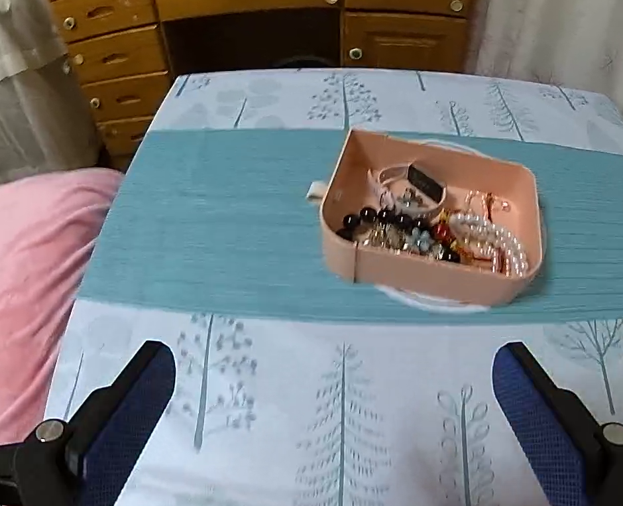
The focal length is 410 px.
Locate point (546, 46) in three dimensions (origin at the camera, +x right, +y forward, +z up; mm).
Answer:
(450, 616, 395)

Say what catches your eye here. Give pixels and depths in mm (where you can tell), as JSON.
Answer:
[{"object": "table", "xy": [332, 448], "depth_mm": 251}, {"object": "white plate", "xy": [431, 306], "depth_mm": 306}, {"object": "pink tray", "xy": [365, 150], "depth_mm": 375}, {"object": "teal band", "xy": [213, 223]}, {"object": "white pearl bracelet", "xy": [494, 243]}, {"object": "dark watch", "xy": [425, 180], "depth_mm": 358}]

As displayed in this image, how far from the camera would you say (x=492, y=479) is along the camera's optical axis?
0.227m

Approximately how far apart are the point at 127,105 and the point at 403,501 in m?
1.287

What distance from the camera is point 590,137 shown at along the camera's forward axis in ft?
1.390

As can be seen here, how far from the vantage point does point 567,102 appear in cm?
46.8

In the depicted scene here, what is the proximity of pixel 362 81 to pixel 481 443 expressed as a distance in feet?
1.436

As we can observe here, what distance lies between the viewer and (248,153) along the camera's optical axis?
0.421m

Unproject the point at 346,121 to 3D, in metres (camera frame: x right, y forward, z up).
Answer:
(0.040, 0.446, 0.150)

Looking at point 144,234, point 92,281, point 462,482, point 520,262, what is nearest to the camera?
point 462,482

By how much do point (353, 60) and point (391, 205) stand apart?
83.8cm

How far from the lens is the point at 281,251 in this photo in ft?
1.138

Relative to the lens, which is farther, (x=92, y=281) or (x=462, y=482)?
(x=92, y=281)

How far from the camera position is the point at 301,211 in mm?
372

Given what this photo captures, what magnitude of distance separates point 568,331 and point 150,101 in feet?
4.048

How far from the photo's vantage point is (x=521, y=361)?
0.314 feet

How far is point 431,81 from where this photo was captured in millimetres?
492
